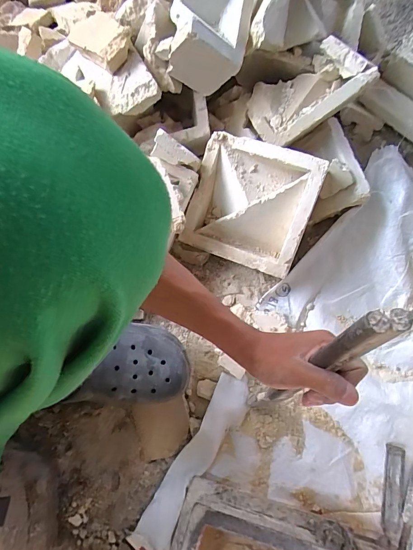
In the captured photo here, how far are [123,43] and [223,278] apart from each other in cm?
41.3

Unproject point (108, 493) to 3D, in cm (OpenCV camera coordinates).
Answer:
(-15.8, 35.1, 55.1)

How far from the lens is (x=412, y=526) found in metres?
0.524

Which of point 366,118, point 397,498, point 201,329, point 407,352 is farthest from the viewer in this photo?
point 366,118

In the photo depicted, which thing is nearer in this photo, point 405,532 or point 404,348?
point 405,532

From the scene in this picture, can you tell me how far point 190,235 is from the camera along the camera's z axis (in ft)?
1.963

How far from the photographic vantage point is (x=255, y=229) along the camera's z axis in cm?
59.9

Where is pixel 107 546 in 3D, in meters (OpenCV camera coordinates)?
(-0.152, 0.420, 0.530)

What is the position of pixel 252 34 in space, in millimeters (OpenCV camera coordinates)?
(74, -386, 551)

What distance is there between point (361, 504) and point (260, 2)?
894 millimetres

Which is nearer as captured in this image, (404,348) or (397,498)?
(397,498)

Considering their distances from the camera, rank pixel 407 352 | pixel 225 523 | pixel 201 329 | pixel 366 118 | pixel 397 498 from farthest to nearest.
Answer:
pixel 366 118 > pixel 407 352 > pixel 397 498 > pixel 225 523 > pixel 201 329

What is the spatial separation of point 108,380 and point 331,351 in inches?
11.77

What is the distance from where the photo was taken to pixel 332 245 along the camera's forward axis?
2.131ft

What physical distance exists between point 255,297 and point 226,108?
1.281 feet

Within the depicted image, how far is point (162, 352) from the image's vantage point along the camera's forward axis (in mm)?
503

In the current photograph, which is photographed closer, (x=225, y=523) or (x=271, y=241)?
(x=225, y=523)

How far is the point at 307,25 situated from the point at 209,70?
17.5 centimetres

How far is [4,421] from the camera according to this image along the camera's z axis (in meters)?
0.161

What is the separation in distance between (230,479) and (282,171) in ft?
1.682

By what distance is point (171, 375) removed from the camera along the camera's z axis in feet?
1.615

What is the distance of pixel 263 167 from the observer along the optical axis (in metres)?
0.572

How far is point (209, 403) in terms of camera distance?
56.7cm
